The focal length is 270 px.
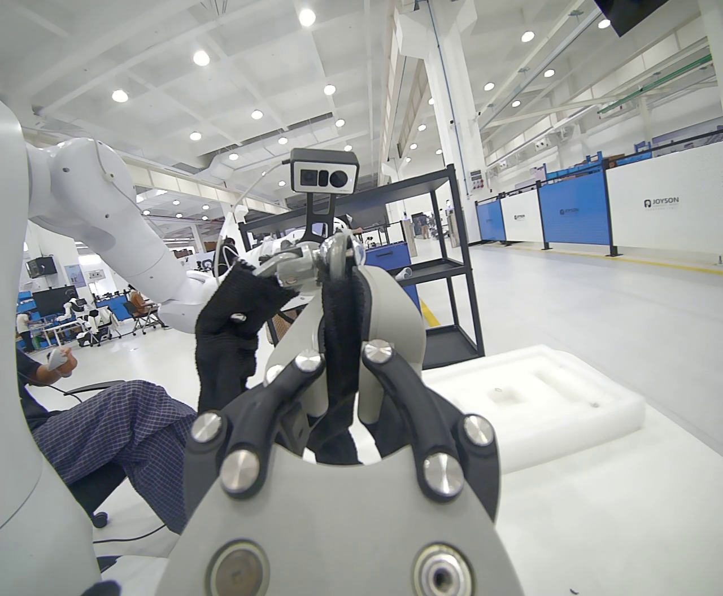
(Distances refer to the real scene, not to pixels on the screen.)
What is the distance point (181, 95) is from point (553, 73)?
7.058 metres

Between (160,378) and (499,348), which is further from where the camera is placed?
(160,378)

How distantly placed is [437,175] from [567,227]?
388.8cm

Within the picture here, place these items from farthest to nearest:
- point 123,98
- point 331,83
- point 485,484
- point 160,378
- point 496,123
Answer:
point 496,123 > point 331,83 > point 123,98 > point 160,378 > point 485,484

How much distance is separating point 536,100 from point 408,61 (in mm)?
3171

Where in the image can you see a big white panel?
(664, 201)

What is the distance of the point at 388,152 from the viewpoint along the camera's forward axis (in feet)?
21.904

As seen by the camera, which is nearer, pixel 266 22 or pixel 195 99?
pixel 266 22

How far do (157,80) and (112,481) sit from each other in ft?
18.688

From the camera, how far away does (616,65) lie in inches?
156.16

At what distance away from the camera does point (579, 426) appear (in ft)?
1.061

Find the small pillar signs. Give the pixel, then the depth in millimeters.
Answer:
[475, 175], 4323 millimeters

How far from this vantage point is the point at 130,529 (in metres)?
1.013

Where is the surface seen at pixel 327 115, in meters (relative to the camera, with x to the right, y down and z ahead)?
(-0.497, -4.074, 6.208)

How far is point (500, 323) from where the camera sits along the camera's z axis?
209.4 cm

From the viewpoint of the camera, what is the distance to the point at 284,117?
5797 millimetres

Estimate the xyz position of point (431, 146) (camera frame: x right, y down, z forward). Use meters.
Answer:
(1.926, -3.358, 6.202)

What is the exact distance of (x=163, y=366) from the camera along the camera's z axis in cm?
290.1

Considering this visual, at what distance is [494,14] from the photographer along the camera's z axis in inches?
152.18
